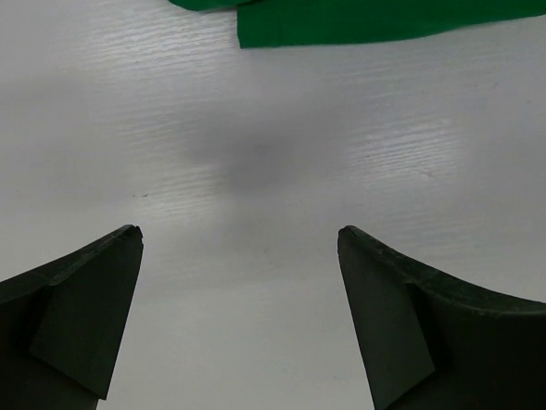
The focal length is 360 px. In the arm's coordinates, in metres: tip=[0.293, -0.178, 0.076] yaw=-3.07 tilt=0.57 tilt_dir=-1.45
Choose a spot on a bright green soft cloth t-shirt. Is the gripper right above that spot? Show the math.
Bright green soft cloth t-shirt: pixel (289, 4)
Going straight down, the gripper lands at: (247, 186)
Offset right in the image ~ 0.021 m
Offset up in the image ~ 0.092 m
Image right, in the arm's axes = (cos(yaw), sin(yaw)) = (cos(-3.07), sin(-3.07)) = (-0.997, -0.072)
Image up, in the arm's axes = (-sin(yaw), cos(yaw)) = (0.072, -0.997)
Move = offset right * image right + offset up * image up = 0.021 * (-0.997, -0.072) + 0.092 * (0.072, -0.997) = (-0.014, -0.093) m
Target = tip + move = (0.293, -0.178) + (-0.014, -0.093) = (0.279, -0.271) m
Distance to move = sqrt((-0.014)**2 + (-0.093)**2) = 0.094 m
Lined up (within 0.02 m)? 0.094 >= 0.02, so no
